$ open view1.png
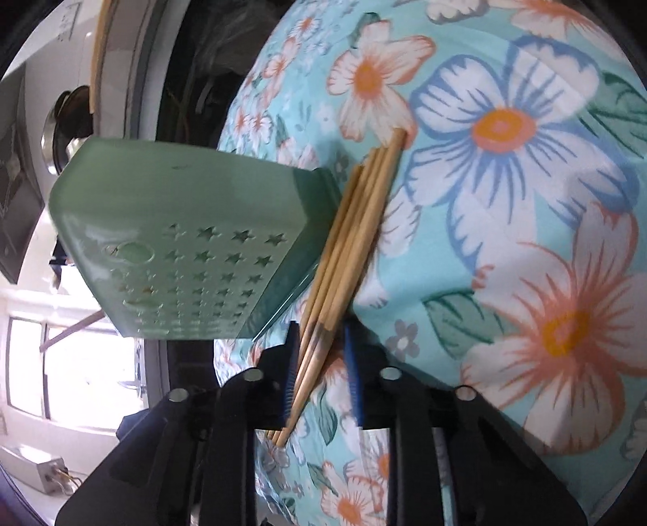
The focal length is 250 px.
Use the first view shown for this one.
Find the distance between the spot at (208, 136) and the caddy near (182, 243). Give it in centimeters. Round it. 89 cm
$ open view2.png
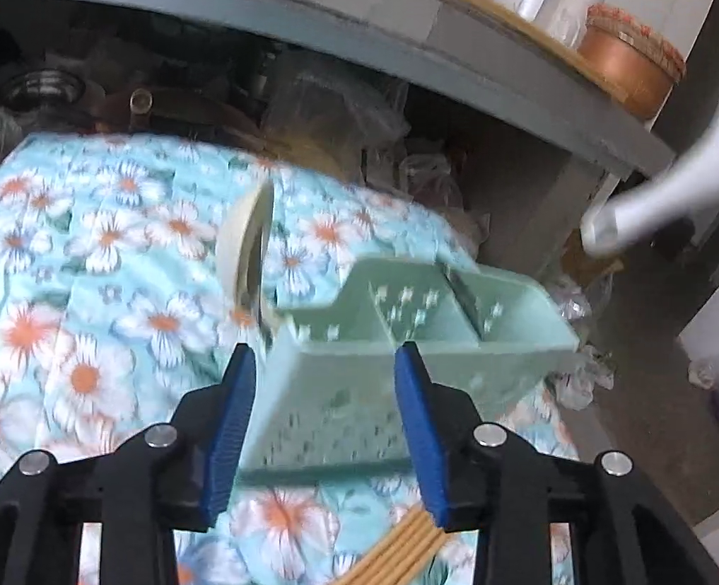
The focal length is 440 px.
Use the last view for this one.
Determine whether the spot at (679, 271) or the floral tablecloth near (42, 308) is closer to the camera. The floral tablecloth near (42, 308)
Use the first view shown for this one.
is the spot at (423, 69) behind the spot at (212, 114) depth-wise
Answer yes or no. No
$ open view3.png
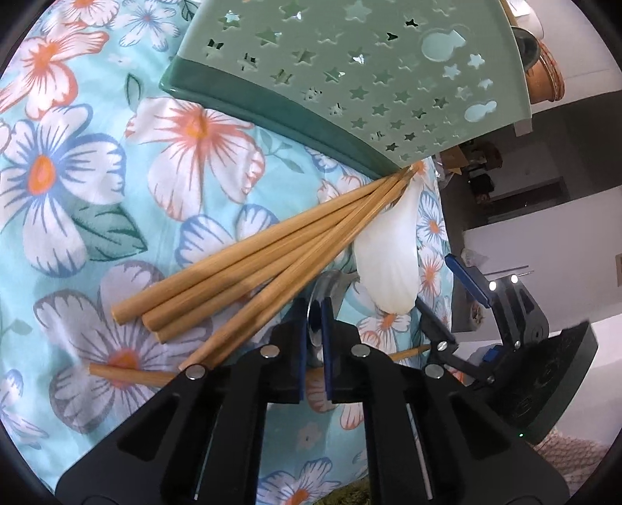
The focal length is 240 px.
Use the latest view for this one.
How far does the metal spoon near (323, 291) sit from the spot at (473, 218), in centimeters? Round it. 388 cm
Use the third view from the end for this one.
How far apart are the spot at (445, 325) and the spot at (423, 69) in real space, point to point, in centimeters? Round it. 9 cm
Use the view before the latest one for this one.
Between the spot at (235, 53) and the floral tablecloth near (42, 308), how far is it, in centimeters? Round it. 71 cm
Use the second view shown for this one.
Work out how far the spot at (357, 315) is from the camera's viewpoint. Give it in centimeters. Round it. 25 cm
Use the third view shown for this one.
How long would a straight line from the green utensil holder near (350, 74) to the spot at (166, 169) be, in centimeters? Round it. 9 cm
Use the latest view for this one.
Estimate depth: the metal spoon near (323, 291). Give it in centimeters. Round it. 12 cm
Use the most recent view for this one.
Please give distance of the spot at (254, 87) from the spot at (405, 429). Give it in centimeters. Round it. 14 cm
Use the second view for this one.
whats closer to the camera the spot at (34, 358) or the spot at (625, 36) The spot at (34, 358)
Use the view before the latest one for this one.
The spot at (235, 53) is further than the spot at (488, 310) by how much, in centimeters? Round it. 47 cm
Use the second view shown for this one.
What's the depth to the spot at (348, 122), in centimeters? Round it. 61 cm
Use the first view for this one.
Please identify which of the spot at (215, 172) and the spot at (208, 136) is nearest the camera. The spot at (215, 172)
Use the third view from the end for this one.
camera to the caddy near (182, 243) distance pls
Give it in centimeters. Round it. 7 cm
